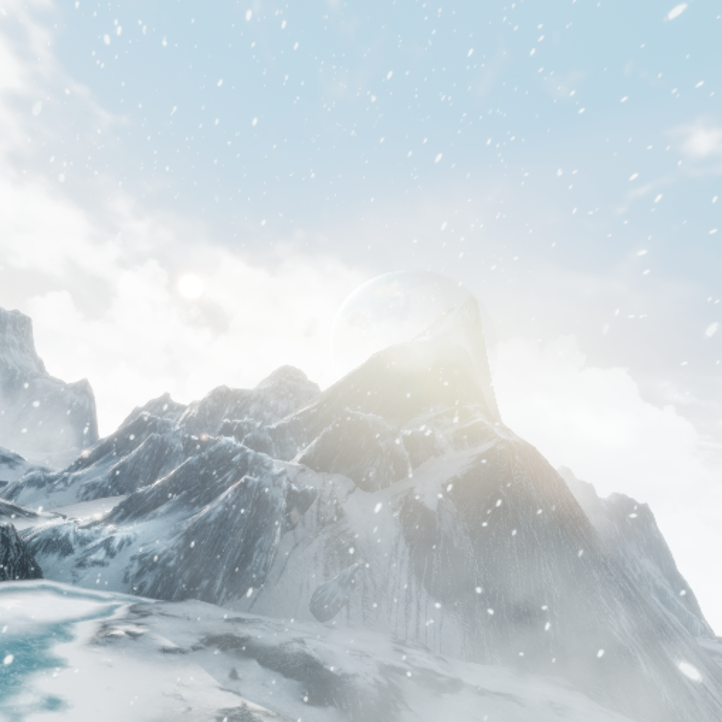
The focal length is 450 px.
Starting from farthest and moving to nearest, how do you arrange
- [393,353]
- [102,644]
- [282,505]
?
[393,353]
[282,505]
[102,644]

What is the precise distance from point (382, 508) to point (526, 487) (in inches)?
299

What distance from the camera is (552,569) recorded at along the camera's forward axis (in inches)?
802

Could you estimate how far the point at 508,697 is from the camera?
12940 millimetres

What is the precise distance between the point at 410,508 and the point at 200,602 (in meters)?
10.7

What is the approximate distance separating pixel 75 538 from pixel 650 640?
74.3 ft

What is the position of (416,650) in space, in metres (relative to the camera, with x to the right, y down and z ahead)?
(1.71, 9.01, 14.61)

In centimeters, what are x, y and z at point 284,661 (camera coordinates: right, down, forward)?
(-170, 667, 1038)

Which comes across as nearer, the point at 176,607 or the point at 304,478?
the point at 176,607

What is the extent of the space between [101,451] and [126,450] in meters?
1.71

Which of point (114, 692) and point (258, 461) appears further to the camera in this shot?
point (258, 461)

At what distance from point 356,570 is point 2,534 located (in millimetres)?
11735

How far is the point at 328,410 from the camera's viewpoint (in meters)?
43.8

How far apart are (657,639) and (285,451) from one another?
86.7ft

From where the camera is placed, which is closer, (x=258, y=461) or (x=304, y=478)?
(x=258, y=461)

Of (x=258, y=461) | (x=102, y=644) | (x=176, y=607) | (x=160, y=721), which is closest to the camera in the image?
(x=160, y=721)

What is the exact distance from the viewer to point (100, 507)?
24.8 metres

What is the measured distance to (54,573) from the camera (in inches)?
543

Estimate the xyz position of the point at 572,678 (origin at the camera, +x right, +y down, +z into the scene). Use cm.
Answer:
(759, 1146, 1707)

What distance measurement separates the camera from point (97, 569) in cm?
1459

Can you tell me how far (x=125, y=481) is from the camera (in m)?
28.1

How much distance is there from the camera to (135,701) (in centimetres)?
777

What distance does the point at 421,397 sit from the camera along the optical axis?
42.6m
